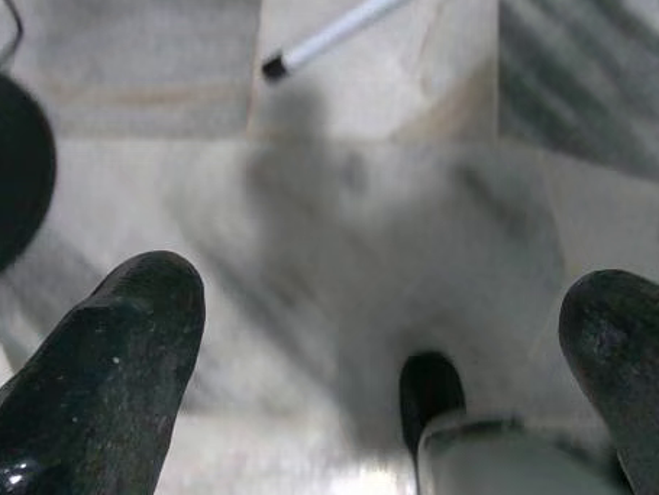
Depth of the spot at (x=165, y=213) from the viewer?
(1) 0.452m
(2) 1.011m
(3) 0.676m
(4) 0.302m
3

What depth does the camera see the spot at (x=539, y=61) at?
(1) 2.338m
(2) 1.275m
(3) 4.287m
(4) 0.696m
4

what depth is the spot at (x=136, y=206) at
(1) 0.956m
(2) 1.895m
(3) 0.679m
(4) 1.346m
3

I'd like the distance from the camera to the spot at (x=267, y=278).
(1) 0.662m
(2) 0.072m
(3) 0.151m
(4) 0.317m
1

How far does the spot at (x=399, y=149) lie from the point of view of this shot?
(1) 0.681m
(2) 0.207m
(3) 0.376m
1

